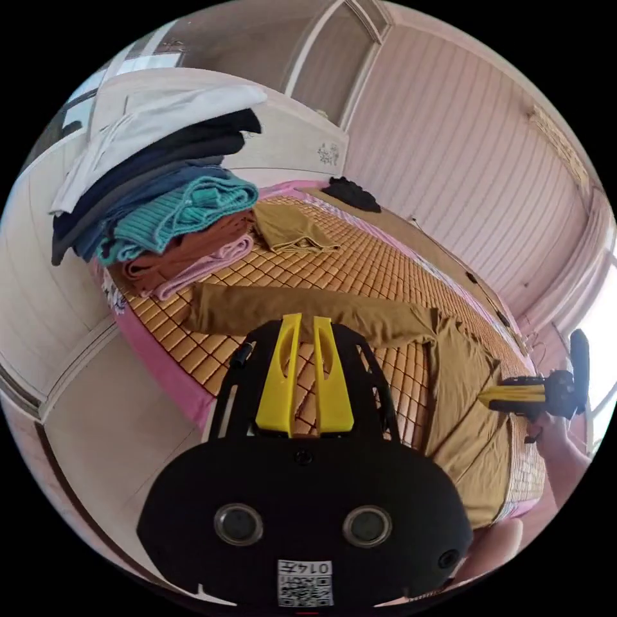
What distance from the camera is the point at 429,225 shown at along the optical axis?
1.47 m

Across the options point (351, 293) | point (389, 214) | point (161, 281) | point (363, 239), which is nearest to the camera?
point (161, 281)

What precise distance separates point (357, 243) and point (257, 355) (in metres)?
0.76

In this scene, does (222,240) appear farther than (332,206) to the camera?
No

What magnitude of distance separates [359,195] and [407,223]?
559 mm

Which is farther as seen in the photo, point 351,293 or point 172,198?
point 351,293

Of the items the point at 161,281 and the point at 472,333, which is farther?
the point at 472,333

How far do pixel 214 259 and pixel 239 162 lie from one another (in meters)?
0.72

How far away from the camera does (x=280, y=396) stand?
0.226 ft

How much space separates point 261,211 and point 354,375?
2.444ft

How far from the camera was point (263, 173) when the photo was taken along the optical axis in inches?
34.37

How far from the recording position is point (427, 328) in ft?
1.63

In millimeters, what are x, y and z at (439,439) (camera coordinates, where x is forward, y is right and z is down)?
(276, 278, 270)

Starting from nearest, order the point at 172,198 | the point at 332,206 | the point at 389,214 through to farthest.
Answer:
the point at 172,198
the point at 332,206
the point at 389,214

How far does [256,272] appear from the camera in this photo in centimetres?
44.4

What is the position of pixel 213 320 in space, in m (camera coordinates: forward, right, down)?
(0.324, -0.190, 0.012)

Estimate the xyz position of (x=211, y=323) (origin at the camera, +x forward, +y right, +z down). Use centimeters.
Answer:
(31.9, -19.3, 1.8)

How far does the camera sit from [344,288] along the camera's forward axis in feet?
1.65

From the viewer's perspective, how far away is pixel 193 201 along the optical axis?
24.8 cm

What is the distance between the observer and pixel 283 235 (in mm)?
538

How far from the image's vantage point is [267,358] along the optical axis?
3.34 inches

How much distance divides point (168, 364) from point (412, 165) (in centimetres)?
218.2

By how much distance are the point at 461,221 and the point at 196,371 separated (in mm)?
2164
